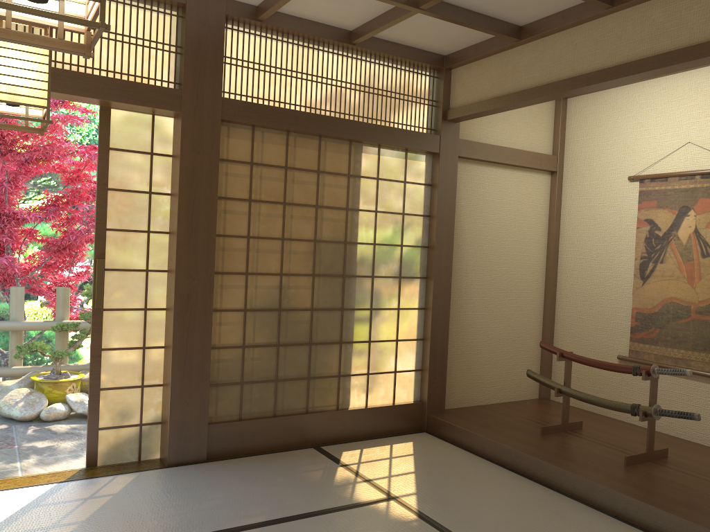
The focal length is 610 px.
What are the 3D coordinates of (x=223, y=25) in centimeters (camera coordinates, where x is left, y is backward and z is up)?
(84, -393, 154)

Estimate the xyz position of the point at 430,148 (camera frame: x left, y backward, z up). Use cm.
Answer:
(-60, -483, 92)

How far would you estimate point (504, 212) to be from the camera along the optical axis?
5363mm

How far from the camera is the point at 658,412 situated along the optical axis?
3.89m

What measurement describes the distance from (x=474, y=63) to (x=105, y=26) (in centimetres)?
393

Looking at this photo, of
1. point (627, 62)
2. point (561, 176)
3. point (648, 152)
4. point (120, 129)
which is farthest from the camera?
point (561, 176)

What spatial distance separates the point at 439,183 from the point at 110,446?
3025mm

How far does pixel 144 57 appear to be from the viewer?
3780 mm

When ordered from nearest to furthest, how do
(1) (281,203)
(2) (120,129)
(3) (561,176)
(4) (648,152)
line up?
(2) (120,129) < (1) (281,203) < (4) (648,152) < (3) (561,176)

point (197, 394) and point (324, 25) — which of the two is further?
point (324, 25)

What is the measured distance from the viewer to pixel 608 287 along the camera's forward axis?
204 inches

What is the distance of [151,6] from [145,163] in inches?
37.8

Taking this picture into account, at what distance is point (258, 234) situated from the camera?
4.22 metres

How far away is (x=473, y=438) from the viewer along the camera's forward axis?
4475mm

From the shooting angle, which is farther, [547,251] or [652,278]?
[547,251]

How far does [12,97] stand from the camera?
210cm

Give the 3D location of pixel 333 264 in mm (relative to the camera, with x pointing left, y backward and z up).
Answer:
(156, -4532, 13)

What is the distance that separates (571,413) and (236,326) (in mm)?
2932

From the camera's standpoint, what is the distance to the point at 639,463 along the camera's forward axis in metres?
3.96

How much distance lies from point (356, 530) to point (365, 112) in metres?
2.91

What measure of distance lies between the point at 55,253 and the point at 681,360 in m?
5.95

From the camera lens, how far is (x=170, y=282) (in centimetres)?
392

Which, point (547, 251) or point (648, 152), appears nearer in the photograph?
point (648, 152)
